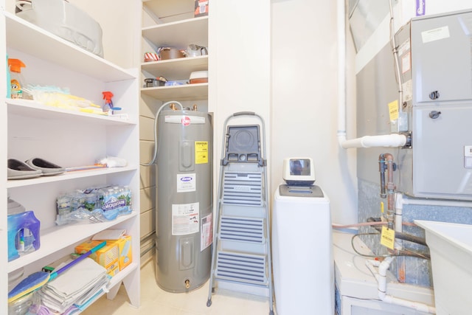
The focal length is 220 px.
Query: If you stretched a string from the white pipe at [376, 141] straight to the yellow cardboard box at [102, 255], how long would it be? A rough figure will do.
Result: 138 cm
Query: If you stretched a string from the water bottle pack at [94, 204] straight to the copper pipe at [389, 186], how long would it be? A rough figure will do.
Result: 141 cm
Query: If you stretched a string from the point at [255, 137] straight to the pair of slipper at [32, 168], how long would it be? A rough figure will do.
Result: 102 cm
